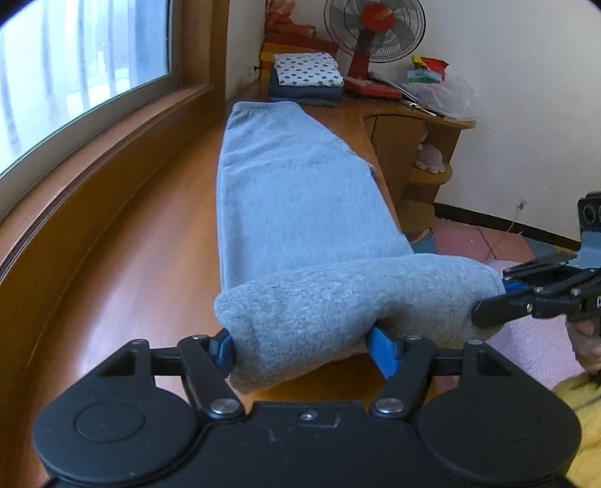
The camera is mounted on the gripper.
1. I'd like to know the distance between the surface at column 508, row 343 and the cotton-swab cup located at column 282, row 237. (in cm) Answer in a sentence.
This image doesn't seem to have a cotton-swab cup in it.
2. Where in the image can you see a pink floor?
column 484, row 240
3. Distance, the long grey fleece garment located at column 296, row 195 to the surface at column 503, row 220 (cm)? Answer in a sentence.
Measured in 3D, the distance from the long grey fleece garment located at column 296, row 195 to the surface at column 503, row 220 is 215.4 cm.
